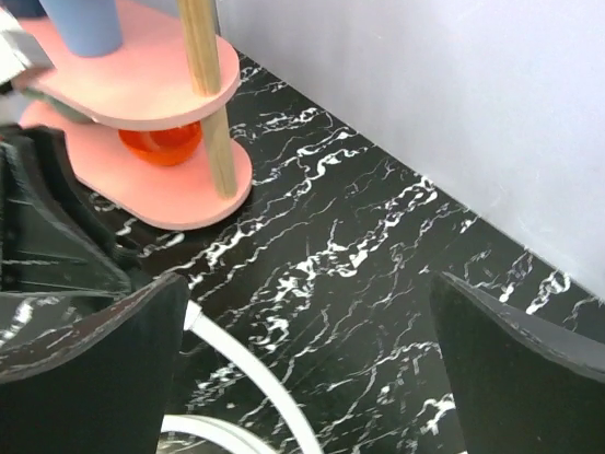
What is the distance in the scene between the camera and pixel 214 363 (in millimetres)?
468

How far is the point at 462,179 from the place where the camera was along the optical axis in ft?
1.95

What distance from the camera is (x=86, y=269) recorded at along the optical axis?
0.29m

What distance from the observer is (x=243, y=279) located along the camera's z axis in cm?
53.2

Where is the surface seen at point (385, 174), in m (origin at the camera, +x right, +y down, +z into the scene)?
(0.126, -0.079, 0.647)

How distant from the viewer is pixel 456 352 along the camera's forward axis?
0.396 ft

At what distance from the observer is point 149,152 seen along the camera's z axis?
55.1 cm

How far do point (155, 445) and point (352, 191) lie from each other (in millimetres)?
526

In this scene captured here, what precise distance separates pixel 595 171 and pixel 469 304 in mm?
439

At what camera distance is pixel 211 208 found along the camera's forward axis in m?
0.56

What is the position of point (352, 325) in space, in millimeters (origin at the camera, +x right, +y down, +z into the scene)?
(58, 114, 498)

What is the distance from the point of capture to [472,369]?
109mm

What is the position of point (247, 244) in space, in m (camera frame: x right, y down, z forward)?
(-0.071, 0.023, 0.563)

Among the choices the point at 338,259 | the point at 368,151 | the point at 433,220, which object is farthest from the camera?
the point at 368,151

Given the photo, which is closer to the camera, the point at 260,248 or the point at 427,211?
the point at 260,248

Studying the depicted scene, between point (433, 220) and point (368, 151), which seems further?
point (368, 151)

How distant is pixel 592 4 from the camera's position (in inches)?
14.51

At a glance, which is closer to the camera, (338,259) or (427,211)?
(338,259)

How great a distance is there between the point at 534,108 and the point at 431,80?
0.436ft

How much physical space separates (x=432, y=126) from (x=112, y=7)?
1.355ft

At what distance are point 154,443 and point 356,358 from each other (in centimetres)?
37.6

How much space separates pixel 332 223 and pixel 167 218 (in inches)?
8.50

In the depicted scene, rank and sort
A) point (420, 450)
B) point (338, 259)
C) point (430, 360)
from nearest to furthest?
point (420, 450) → point (430, 360) → point (338, 259)
